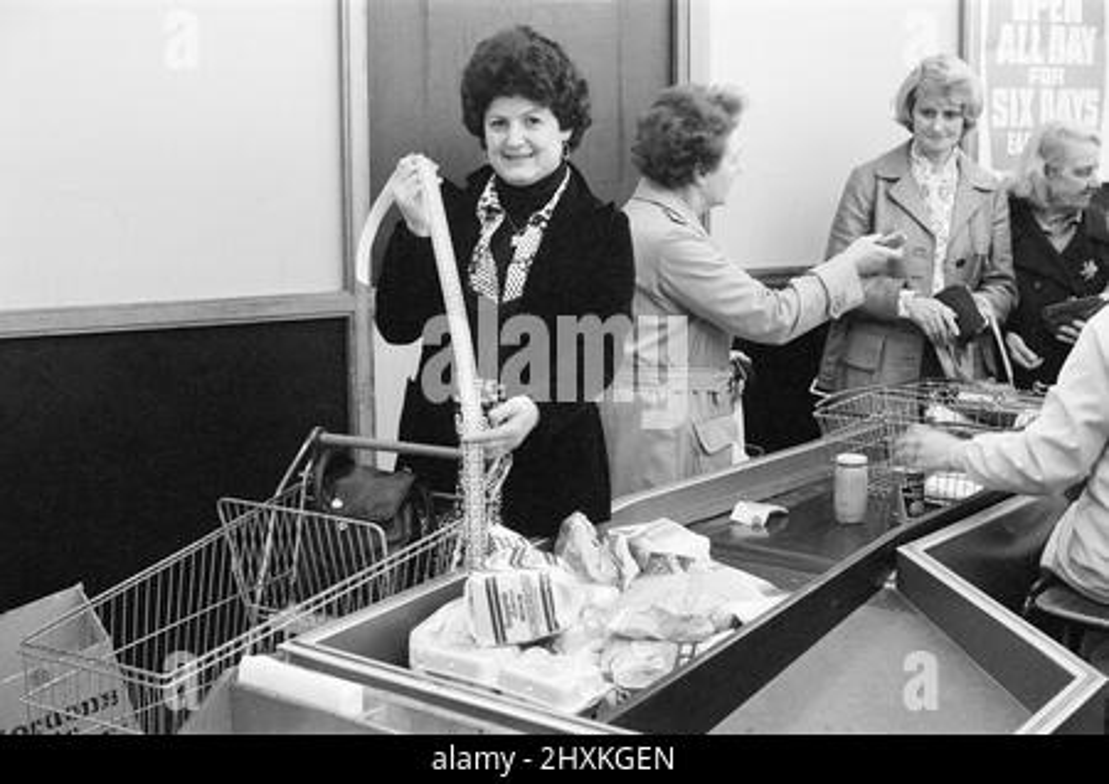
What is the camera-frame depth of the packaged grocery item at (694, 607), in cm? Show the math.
Edge pixels: (608, 621), (780, 590)
Actual span across the view ≈ 25.9 cm
Span in pixels = √((780 - 608)² + (621 - 590)²) = 175 px
Focal length ≈ 1350 px
Depth = focal length · actual span / span in pixels = 1350 · 25.9 / 175 = 199.8 cm
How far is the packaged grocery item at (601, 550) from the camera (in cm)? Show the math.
Edge pixels: (558, 534), (639, 572)
Actual span across the view ≈ 14.8 cm
Span in pixels = √((639 - 558)² + (572 - 534)²) = 89 px
Depth = focal length · actual span / span in pixels = 1350 · 14.8 / 89 = 224.5 cm
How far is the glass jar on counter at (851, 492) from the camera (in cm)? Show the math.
Edge pixels: (851, 452), (851, 524)
Actual span across the view ≈ 14.4 cm
Span in pixels = 524 - 452 = 72 px
Depth = focal length · actual span / span in pixels = 1350 · 14.4 / 72 = 270.0 cm
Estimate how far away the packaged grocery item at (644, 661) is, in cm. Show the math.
Edge pixels: (601, 664), (675, 666)
Actual span across the view ≈ 10.2 cm
Span in pixels = √((675 - 601)² + (666 - 664)²) = 74 px
Depth = focal length · actual span / span in pixels = 1350 · 10.2 / 74 = 186.1 cm
